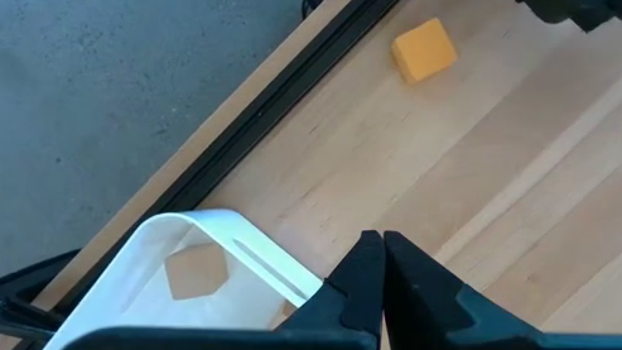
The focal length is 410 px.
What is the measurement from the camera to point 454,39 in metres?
0.281

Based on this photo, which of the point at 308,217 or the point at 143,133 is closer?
the point at 308,217

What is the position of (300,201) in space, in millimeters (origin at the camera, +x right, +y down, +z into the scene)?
(-7, 19, 301)

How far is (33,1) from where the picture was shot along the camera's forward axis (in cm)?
119.1

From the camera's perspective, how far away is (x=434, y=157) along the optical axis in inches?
11.36

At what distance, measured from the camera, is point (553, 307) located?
0.286 meters

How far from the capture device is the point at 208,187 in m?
0.299

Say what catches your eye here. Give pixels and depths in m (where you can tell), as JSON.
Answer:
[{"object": "orange block", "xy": [424, 49], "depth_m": 0.257}, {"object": "black frame rail", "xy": [252, 114], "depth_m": 0.286}, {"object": "white tray", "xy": [210, 234]}]

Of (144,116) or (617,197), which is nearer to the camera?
(617,197)

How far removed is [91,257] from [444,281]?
11.92 inches

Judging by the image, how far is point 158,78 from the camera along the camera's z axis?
117.4 cm

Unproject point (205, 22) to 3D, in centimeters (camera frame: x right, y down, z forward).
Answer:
(-28.7, -41.8, 114.9)

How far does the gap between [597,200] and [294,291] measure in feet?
0.741

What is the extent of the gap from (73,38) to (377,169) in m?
1.198

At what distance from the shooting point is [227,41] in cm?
114.8

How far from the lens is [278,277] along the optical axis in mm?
238

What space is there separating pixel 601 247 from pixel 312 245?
0.212 m

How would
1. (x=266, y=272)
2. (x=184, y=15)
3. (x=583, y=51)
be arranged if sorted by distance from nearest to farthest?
(x=266, y=272), (x=583, y=51), (x=184, y=15)
